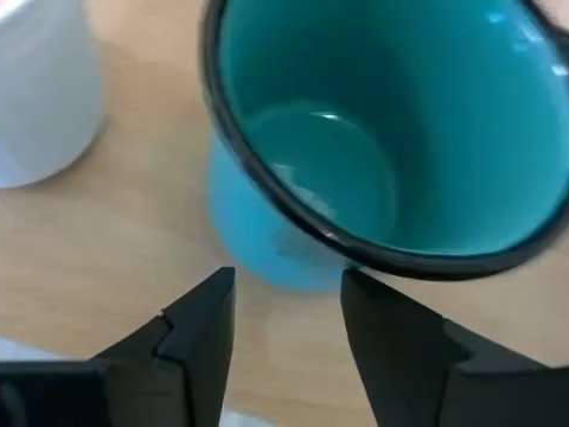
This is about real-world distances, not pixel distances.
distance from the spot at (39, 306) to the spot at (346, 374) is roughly 13.8cm
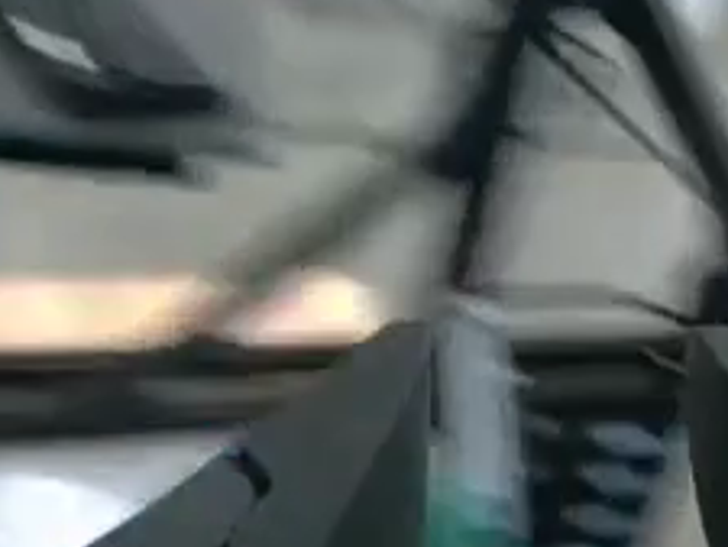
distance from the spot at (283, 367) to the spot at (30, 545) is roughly 21.3cm
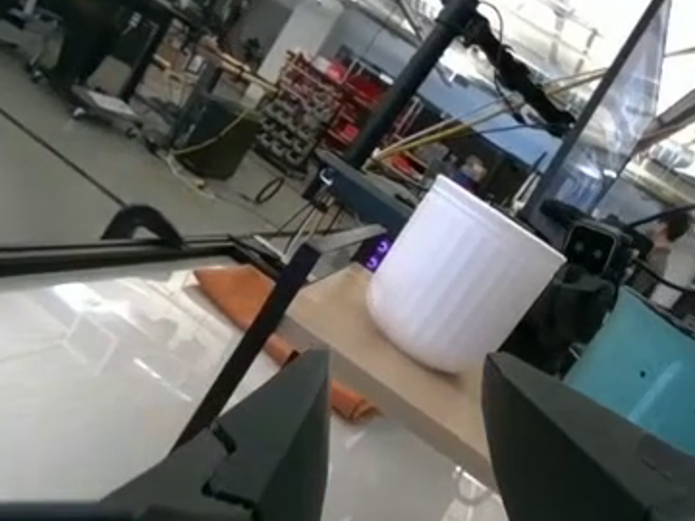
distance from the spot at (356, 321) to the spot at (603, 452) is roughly 27.4cm
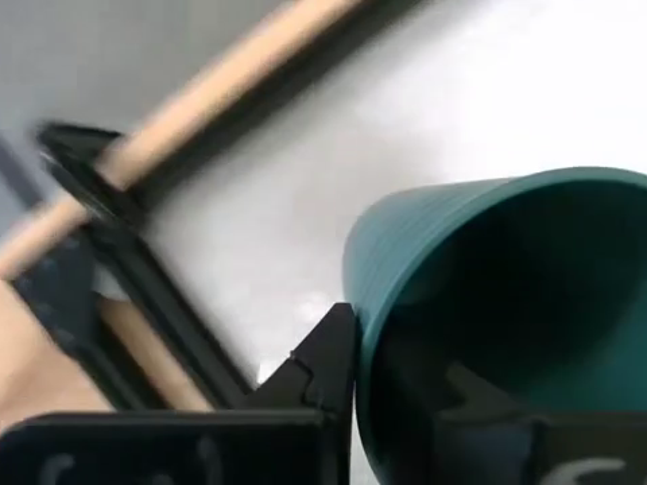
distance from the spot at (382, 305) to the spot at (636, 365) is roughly 8.7cm
